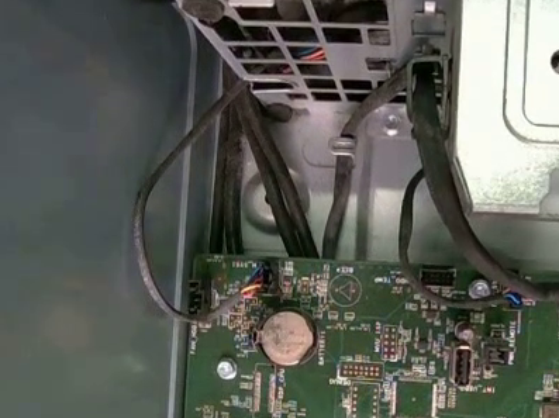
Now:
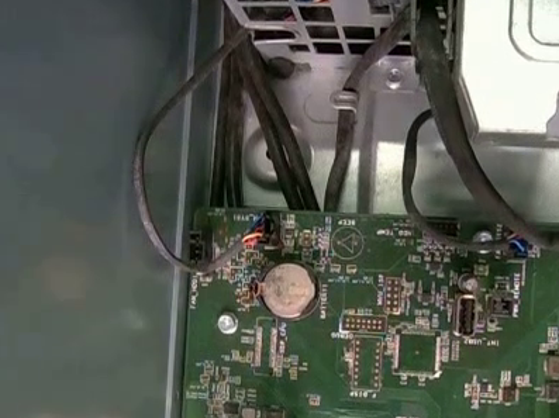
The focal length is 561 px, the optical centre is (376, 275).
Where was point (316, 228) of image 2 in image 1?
[314, 275]
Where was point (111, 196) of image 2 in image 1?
[112, 256]
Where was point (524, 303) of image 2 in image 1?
[520, 350]
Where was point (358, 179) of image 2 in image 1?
[356, 223]
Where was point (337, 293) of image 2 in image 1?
[335, 340]
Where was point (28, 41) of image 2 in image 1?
[31, 121]
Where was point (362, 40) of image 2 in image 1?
[360, 90]
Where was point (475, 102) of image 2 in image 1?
[468, 181]
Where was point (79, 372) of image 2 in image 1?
out of view
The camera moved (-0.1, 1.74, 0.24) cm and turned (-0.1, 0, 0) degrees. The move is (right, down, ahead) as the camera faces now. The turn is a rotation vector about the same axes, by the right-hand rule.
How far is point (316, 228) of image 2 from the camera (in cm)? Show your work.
Same point in image 1: (314, 275)
Lens distortion: small
Corrected for the turn = (314, 275) rotated by (0.1, 0, 0) degrees = (314, 274)
Disparity in y = 274 - 228 = 46 px
Pixels from centre = 274 - 275 = -1 px
Depth = (focal length * move down - pixels from centre * move ahead) / disparity = (561 * 1.74 - (-1) * 0.24) / 46 = (976.14 - (-0.24)) / 46 = 976.38 / 46 = 21.2 cm
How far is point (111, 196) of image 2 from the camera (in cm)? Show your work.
Same point in image 1: (112, 256)
Lens distortion: small
Corrected for the turn = (112, 256) rotated by (0.1, 0, 0) degrees = (112, 255)
Disparity in y = 255 - 196 = 59 px
Pixels from centre = 255 - 275 = -20 px
Depth = (focal length * move down - pixels from centre * move ahead) / disparity = (561 * 1.74 - (-20) * 0.24) / 59 = (976.14 - (-4.8)) / 59 = 980.94 / 59 = 16.6 cm
